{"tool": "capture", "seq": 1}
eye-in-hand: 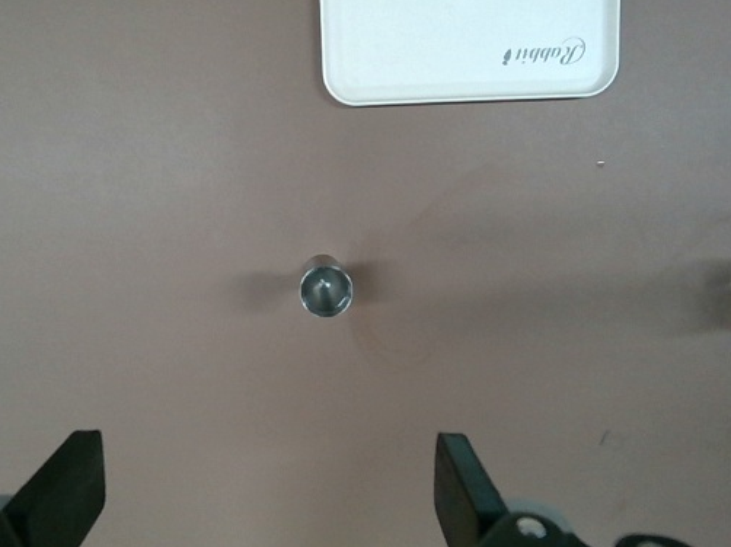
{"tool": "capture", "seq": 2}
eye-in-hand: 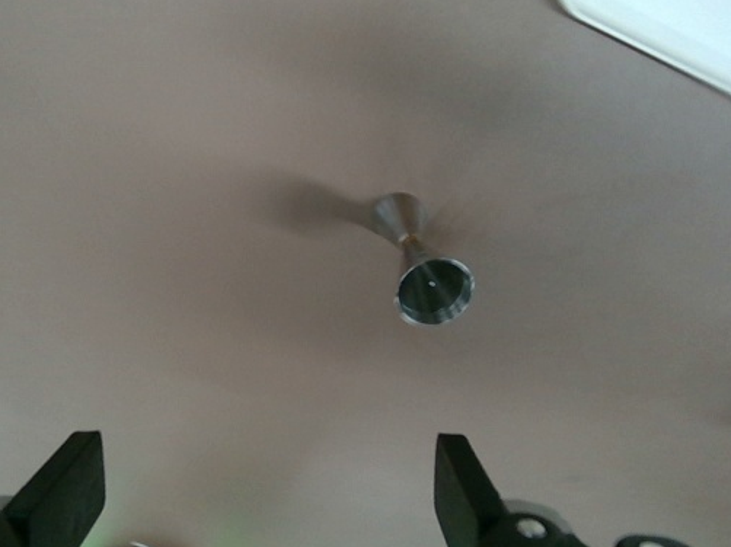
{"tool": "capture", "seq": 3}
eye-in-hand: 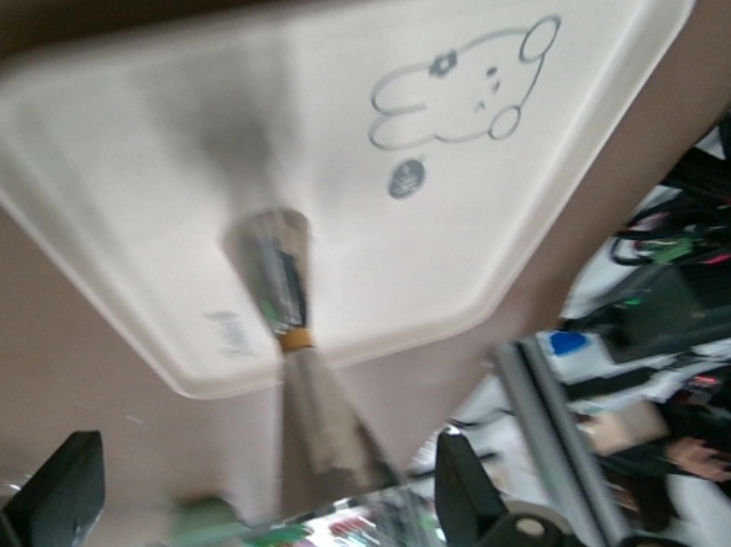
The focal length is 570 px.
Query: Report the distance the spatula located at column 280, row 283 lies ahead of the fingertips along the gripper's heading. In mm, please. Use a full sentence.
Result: The forward offset of the spatula located at column 280, row 283 from the gripper's fingertips along the gripper's axis is 76 mm.
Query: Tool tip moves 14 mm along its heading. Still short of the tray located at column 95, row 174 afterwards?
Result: Yes.
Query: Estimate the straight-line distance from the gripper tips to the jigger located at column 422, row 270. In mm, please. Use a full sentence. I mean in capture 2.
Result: Measured at the fingertips, my distance to the jigger located at column 422, row 270 is 201 mm.
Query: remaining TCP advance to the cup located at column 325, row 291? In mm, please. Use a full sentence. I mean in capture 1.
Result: Projected onto the approach axis, the distance from the fingertips to the cup located at column 325, row 291 comes to 345 mm.
